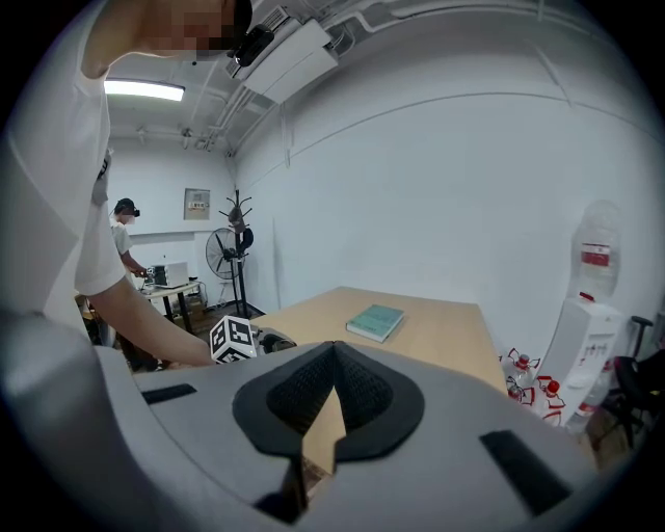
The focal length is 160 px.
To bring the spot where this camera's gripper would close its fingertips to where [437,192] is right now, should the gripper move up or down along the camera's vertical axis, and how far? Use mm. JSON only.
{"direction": "up", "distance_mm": 493}

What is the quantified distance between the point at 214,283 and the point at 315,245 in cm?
247.6

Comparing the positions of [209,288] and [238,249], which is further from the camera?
[209,288]

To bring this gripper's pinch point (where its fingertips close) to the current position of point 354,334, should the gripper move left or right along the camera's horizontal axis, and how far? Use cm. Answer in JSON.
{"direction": "right", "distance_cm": 9.6}

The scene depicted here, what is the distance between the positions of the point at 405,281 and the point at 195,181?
11.920 ft

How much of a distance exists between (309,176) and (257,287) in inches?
73.85

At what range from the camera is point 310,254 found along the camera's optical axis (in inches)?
61.72

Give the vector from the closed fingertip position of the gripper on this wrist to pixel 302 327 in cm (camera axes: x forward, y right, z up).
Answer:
(56.7, -13.1, -24.2)

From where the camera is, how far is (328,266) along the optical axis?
1.433m

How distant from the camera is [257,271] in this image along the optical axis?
2.343 meters

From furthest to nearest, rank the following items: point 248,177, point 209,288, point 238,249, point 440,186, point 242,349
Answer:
point 209,288 > point 248,177 > point 238,249 > point 440,186 > point 242,349

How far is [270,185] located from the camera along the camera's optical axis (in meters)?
1.898

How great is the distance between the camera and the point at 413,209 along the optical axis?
94.1 cm

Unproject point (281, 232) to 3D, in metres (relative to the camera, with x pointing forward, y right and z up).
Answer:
(1.837, -0.636, 0.372)

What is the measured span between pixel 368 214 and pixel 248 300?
2676 mm

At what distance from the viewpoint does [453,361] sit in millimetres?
383

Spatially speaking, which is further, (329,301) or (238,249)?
(238,249)

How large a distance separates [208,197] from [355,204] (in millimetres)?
2899

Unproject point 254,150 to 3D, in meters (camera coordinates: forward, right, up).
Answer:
(2.152, -1.341, 1.908)

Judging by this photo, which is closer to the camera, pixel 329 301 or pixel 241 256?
pixel 329 301

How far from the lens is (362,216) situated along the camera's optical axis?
46.25 inches

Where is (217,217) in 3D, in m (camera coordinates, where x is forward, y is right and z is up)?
(2.558, -2.223, 0.868)

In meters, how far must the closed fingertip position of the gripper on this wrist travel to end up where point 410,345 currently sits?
0.555

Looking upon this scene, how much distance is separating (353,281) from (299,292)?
2.412 ft

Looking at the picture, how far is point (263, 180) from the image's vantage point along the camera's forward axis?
6.599ft

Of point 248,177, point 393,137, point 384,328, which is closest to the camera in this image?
point 384,328

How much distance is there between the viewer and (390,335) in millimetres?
585
